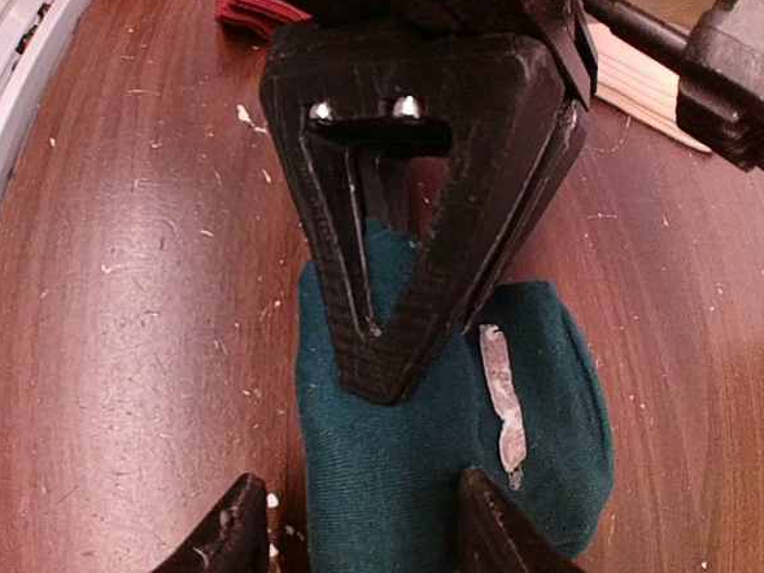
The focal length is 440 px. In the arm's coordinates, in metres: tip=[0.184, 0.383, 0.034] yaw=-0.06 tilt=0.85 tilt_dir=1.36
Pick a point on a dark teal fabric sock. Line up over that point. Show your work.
Dark teal fabric sock: at (384, 466)
Where the gripper would land: (361, 495)
Error right in the image: about 0.004 m
Error up in the image: about 0.008 m
Image right, in the arm's axes = (cos(yaw), sin(yaw)) = (cos(-0.06), sin(-0.06)) = (0.998, -0.060)
Image up, in the arm's axes = (-sin(yaw), cos(yaw)) = (0.060, 0.998)
Move = error right * image right + error up * image up = 0.004 * (0.998, -0.060) + 0.008 * (0.060, 0.998) = (0.004, 0.008) m
Goal = tip + move = (0.184, 0.383) + (0.004, 0.008) = (0.188, 0.391) m
Distance to move = sqrt(0.004^2 + 0.008^2) = 0.009 m
Lined up to begin with (within 0.02 m)? 0.009 < 0.02, so yes
